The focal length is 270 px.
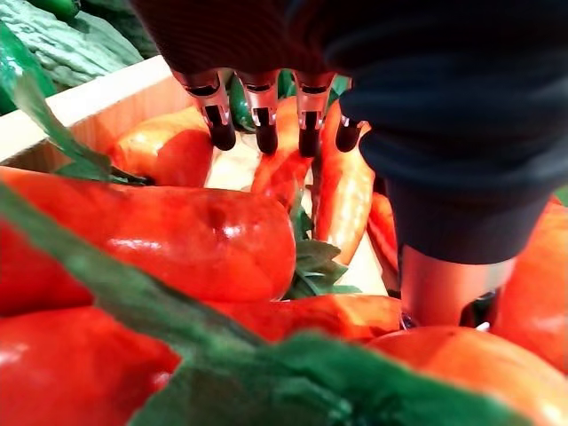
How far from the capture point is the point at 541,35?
4.3cm

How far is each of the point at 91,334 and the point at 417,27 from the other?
0.299ft

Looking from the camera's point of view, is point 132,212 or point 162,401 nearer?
point 162,401

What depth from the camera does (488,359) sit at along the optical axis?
0.065 meters

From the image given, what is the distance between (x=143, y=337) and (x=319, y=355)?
0.044 m

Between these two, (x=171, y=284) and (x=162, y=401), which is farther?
(x=171, y=284)

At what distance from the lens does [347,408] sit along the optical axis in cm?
6.1

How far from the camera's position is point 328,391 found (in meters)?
0.063

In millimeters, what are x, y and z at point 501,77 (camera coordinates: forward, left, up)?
(44, -35, 24)

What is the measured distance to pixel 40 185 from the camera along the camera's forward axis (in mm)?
70

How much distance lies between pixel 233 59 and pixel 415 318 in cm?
10.0

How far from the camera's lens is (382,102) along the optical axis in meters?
0.056

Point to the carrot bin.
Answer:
(80, 102)

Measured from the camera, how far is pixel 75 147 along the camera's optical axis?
0.101m

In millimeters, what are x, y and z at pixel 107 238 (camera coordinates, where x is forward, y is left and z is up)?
(73, 50, -5)

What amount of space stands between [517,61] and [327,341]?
69mm

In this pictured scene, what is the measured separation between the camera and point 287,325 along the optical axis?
0.089m
